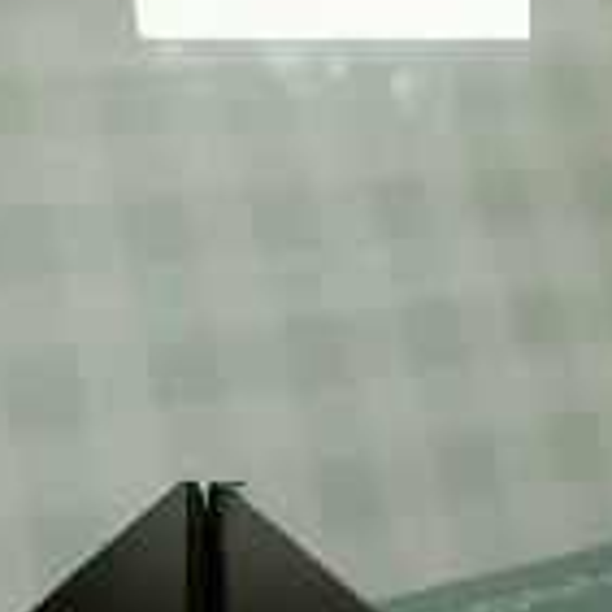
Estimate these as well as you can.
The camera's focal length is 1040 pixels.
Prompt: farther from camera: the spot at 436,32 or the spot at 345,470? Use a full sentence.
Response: Comparing the spot at 436,32 with the spot at 345,470, the object at greater depth is the spot at 436,32.

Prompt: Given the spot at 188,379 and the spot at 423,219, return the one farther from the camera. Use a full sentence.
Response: Between the spot at 188,379 and the spot at 423,219, the more distant from the lens is the spot at 423,219.

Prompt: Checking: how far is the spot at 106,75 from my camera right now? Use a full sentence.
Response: The distance from the camera to the spot at 106,75 comes out to 581 mm.

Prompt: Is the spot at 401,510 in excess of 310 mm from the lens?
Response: yes

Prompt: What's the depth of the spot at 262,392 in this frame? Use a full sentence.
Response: From where the picture was taken, the spot at 262,392 is about 555 mm away.

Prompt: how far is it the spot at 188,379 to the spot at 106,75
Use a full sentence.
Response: The straight-line distance between the spot at 188,379 and the spot at 106,75 is 179 mm.

